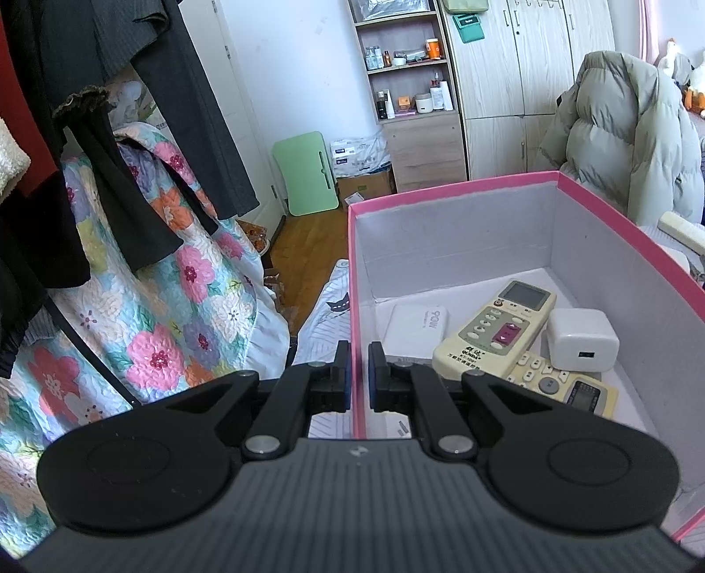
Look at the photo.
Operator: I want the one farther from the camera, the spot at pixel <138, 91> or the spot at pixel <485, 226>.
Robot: the spot at pixel <138, 91>
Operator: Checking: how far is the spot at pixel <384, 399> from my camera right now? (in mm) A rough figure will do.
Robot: approx. 91 mm
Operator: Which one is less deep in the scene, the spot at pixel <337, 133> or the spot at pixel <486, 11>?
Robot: the spot at pixel <486, 11>
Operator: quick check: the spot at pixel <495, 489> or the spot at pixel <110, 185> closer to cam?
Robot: the spot at pixel <495, 489>
